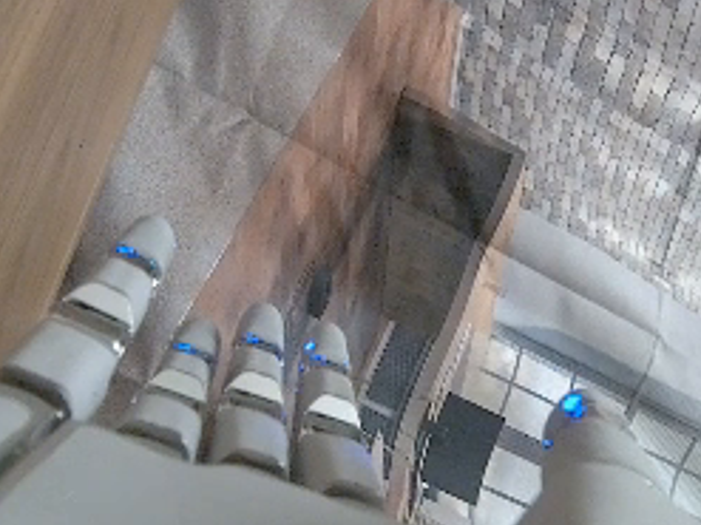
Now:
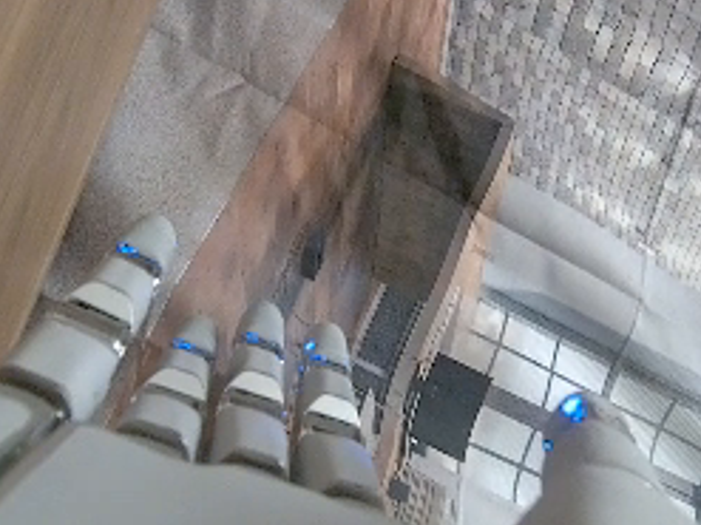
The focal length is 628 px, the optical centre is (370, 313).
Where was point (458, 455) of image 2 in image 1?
[471, 499]
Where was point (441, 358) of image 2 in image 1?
[452, 398]
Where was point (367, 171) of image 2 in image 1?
[375, 206]
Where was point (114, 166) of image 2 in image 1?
[116, 205]
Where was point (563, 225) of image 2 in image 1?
[576, 259]
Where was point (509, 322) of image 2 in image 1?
[522, 359]
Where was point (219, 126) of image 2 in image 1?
[223, 162]
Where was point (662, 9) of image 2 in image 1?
[674, 37]
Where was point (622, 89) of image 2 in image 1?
[635, 118]
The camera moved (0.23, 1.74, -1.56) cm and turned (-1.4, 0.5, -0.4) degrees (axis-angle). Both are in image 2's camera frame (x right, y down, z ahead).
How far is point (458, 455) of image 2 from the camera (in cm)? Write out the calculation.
In image 1: (471, 499)
Lens distortion: small, but non-square pixels can throw off triangulation
Depth by eye ≈ 55.9 cm
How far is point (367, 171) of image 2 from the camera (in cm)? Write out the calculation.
In image 1: (375, 206)
Lens distortion: small, but non-square pixels can throw off triangulation
Depth by eye ≈ 55.3 cm
